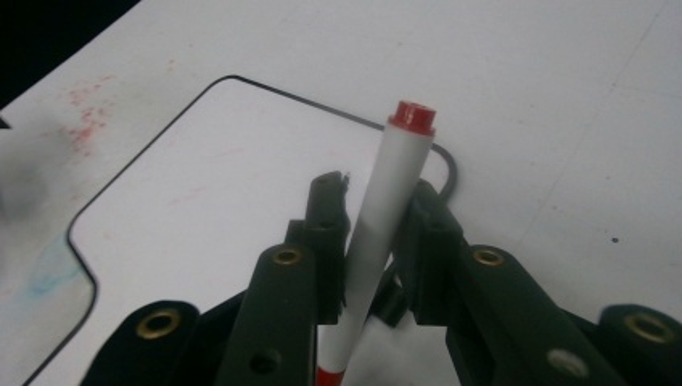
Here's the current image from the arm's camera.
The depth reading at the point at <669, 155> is 13.6 centimetres.
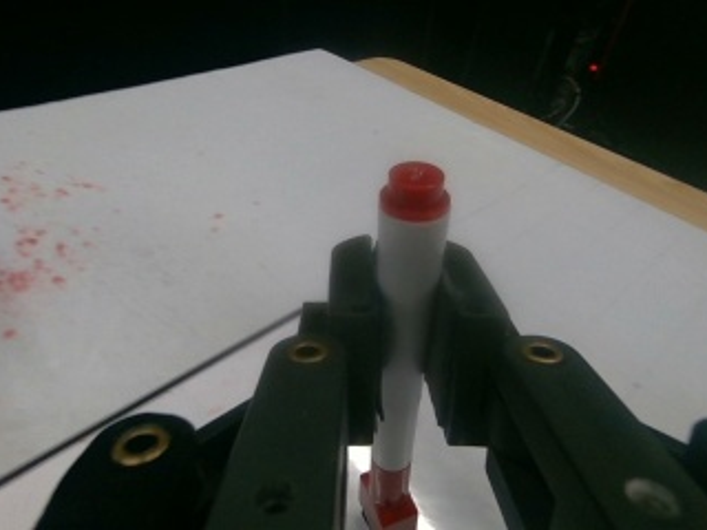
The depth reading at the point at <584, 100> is 166.9 centimetres.
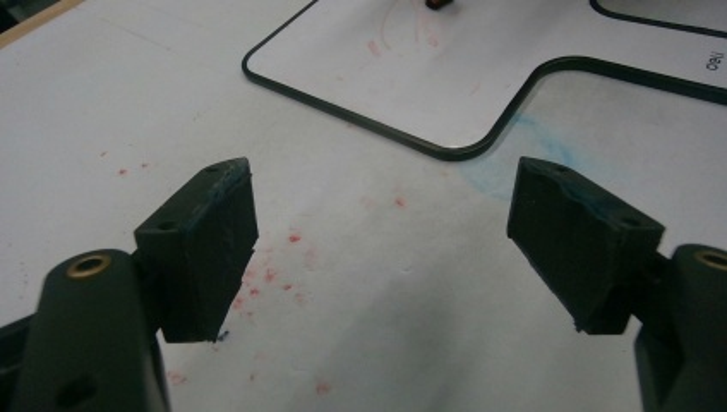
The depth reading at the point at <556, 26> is 19.5 centimetres.
